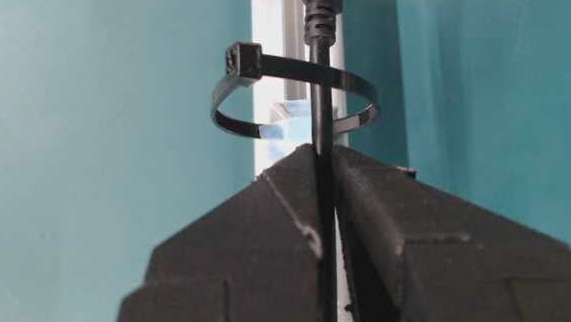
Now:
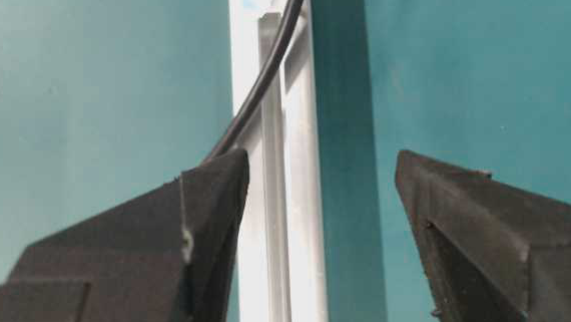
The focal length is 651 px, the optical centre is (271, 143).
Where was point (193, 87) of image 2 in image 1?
hidden
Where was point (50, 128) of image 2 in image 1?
[43, 280]
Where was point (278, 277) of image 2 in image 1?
out of view
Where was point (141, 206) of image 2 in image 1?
on the gripper
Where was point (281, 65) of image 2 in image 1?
hidden
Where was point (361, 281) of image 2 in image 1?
out of view
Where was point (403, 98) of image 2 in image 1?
hidden
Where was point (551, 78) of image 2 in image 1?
out of view
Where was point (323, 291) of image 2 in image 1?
out of view
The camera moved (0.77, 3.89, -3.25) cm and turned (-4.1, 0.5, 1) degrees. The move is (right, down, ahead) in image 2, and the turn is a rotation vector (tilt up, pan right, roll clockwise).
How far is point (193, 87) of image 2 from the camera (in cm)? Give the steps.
Match in image 1: hidden, so can't triangulate
Depth by eye ≈ 26.0 cm
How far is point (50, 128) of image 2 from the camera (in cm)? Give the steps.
Match in image 1: (43, 280)
Lens distortion: small
Corrected for the turn = (43, 280) rotated by (4.1, -0.5, -1) degrees = (42, 236)
Disparity in y = 236 − 128 = 108 px
Pixels from centre = 236 − 143 = 93 px
Depth = (focal length × move down − pixels from centre × move ahead) / disparity = (651 × 3.89 − 93 × (-3.25)) / 108 = (2532.39 − (-302.25)) / 108 = 2834.64 / 108 = 26.2 cm
